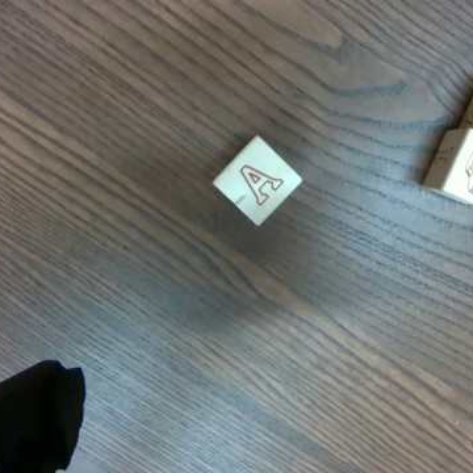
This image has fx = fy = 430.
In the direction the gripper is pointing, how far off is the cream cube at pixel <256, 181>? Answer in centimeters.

11.4

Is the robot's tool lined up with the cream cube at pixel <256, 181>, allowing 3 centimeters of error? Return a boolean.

True

